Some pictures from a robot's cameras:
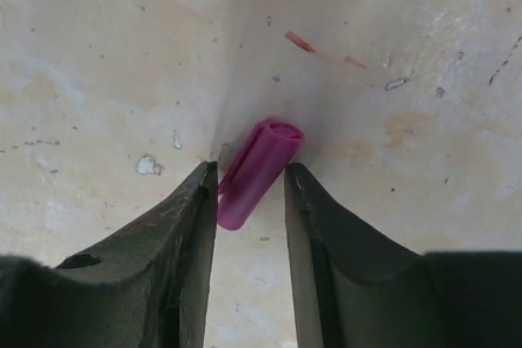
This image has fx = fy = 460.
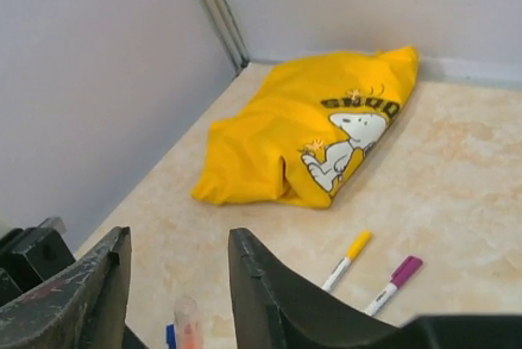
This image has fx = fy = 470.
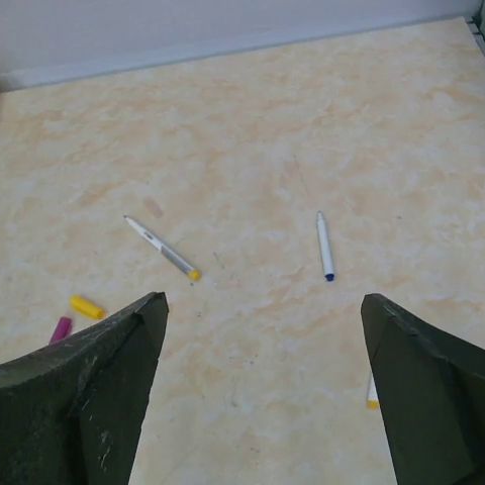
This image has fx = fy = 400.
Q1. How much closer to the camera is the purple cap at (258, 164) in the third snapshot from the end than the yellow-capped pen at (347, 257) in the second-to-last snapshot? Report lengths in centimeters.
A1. 38.7

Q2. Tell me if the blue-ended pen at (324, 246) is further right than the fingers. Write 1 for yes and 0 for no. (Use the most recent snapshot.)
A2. 1

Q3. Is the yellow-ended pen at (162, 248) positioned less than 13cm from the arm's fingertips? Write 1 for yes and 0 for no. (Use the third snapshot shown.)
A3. 0

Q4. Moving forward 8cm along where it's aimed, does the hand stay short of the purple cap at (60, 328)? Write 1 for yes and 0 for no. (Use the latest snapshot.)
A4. 1

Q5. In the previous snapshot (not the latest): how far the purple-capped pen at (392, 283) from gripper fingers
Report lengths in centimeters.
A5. 41.0

